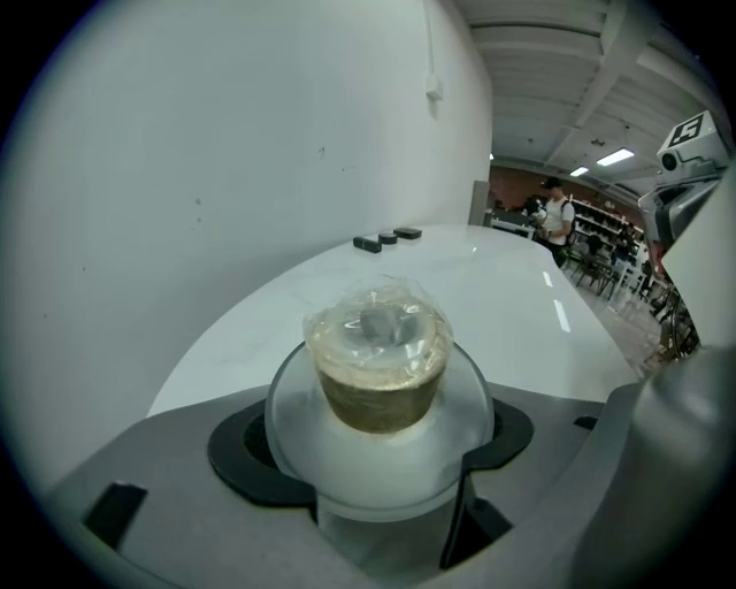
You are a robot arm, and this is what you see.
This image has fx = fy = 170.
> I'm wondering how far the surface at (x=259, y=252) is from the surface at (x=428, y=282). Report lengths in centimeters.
That's roughly 29.6 centimeters.
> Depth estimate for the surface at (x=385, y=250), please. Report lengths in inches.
About 15.0 inches.
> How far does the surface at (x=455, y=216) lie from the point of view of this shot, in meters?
Looks like 1.087 meters.
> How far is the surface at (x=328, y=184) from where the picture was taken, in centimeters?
Roughly 33.3 centimeters.
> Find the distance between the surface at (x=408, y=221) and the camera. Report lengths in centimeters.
Estimated at 63.0 centimeters.
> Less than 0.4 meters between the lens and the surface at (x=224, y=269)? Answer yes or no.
yes
